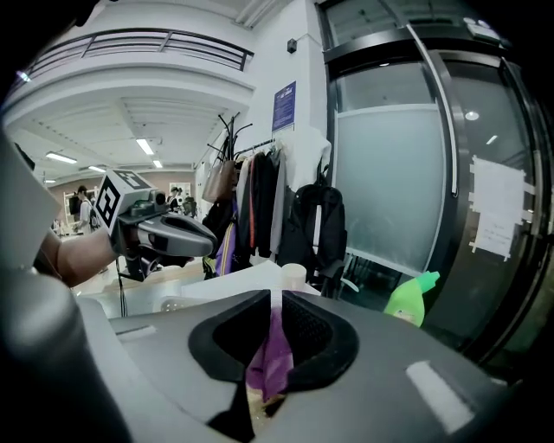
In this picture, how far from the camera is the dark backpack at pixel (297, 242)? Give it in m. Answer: 0.599 metres.
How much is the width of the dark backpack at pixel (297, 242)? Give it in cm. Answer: 30.7 centimetres.
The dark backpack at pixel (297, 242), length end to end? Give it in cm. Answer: 47.9 centimetres.
